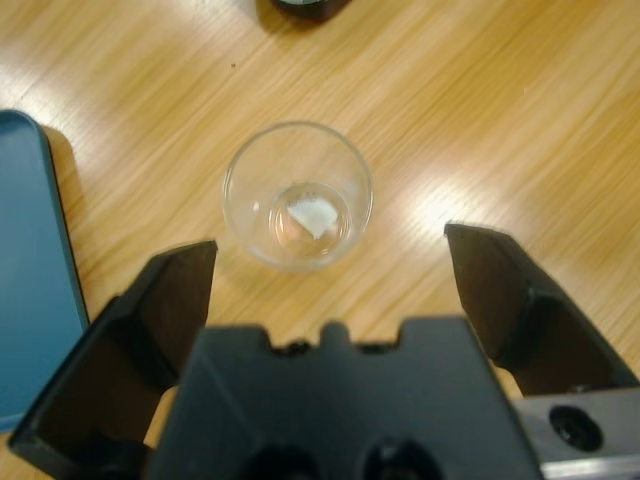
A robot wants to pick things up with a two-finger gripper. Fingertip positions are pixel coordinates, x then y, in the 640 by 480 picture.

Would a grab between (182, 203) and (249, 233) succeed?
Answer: No

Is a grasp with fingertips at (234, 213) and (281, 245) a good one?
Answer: No

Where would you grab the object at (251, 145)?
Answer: [[214, 158], [279, 172]]

